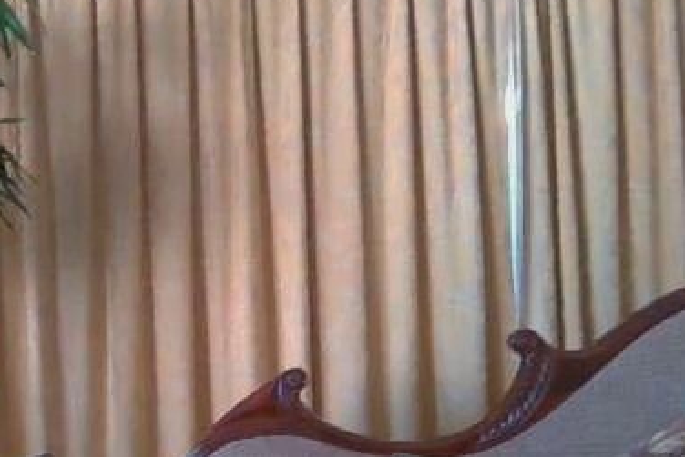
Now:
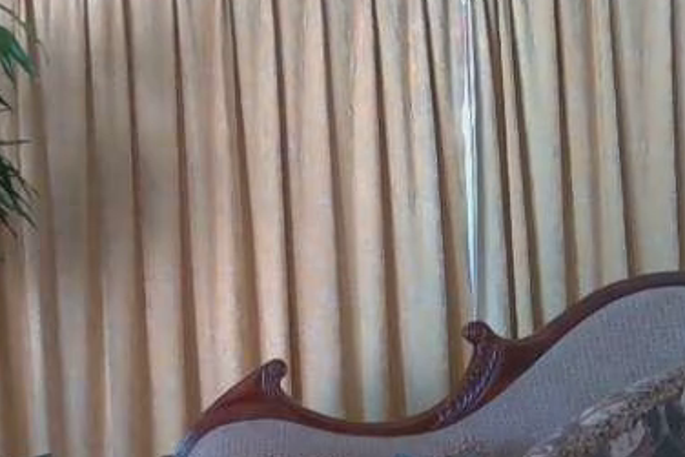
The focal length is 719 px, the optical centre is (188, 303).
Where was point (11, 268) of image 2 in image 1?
[7, 262]
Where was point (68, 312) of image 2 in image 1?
[68, 311]
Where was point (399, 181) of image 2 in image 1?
[435, 172]
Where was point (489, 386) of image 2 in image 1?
[538, 404]
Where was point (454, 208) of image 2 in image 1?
[496, 203]
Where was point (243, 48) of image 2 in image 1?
[264, 24]
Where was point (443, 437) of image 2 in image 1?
out of view
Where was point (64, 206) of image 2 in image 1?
[66, 196]
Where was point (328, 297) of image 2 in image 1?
[354, 299]
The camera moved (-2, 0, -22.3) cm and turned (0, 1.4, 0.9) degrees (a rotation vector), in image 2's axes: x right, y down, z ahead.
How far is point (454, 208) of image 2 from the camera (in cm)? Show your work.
Same point in image 1: (496, 203)
Lens distortion: small
Corrected for the turn = (496, 203) rotated by (0, -1.4, -0.9) degrees = (474, 199)
Parallax in x = 474 - 454 = 20 px
Pixels from centre = 474 - 188 = 286 px
Depth = (focal length * move right - pixels from centre * move ahead) / parallax = (719 * (-2) - 286 * (-22.3)) / 20 = (-1438 - (-6377.8)) / 20 = 4939.8 / 20 = 247.0 cm
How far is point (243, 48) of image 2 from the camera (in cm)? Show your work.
Same point in image 1: (264, 24)
Lens distortion: small
Corrected for the turn = (264, 24) rotated by (0, -1.4, -0.9) degrees = (242, 24)
Parallax in y = 24 - 48 = -24 px
Pixels from centre = 24 - 303 = -279 px
Depth = (focal length * move down - pixels from centre * move ahead) / parallax = (719 * 0 - (-279) * (-22.3)) / (-24) = (0 - 6221.7) / (-24) = -6221.7 / (-24) = 259.2 cm
